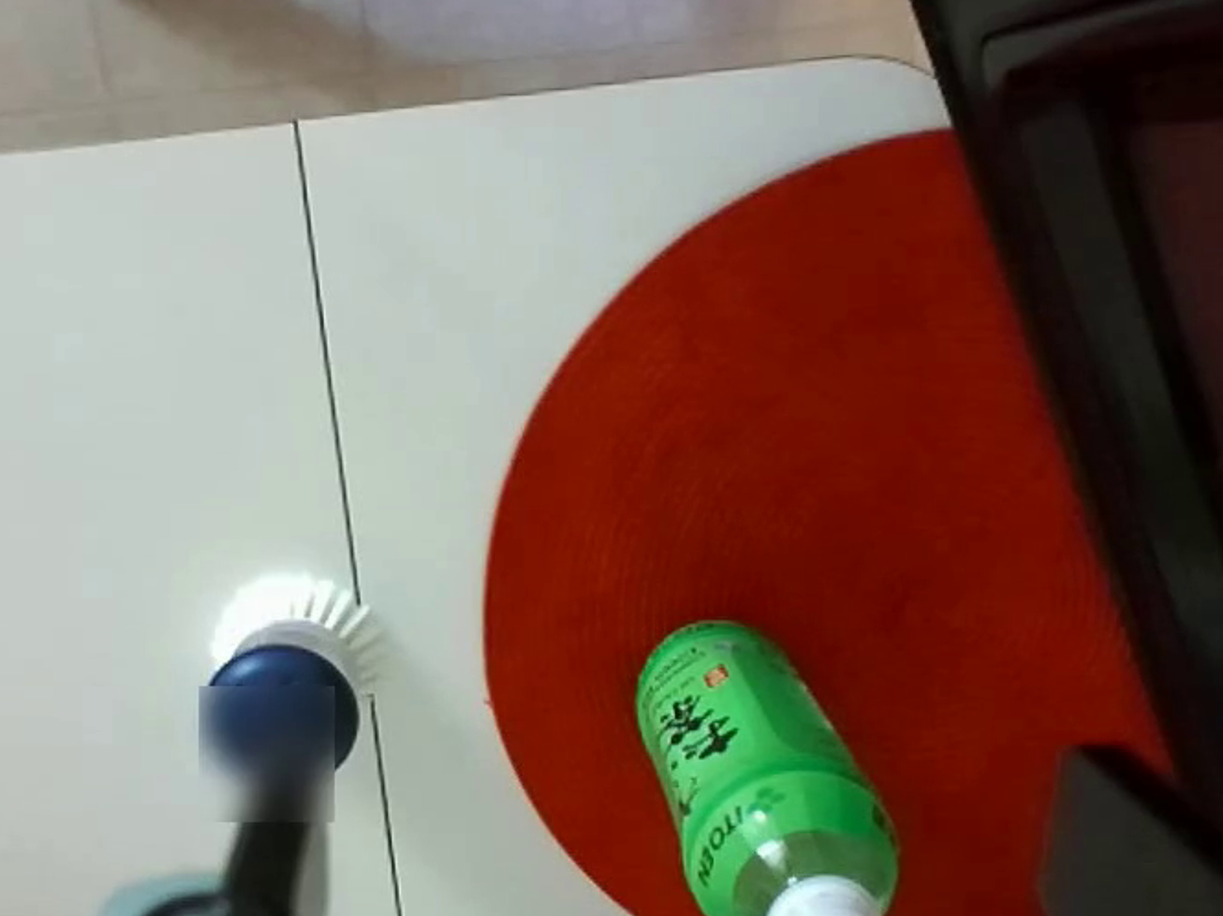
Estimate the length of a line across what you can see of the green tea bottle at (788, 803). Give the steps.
Actual span ≈ 6.1 cm
Edges: (683, 860), (857, 767)
Apparent span = √((857 - 683)² + (860 - 767)²) = 197 px
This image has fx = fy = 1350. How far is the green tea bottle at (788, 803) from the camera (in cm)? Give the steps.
Distance from the camera = focal length × actual span / apparent span = 1350 × 6.1 / 197 = 41.8 cm
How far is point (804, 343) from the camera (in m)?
0.516
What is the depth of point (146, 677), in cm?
56.9
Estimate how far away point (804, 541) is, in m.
0.540
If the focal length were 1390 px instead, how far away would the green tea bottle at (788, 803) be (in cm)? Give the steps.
Distance from the camera = focal length × actual span / apparent span = 1390 × 6.1 / 197 = 43.0 cm
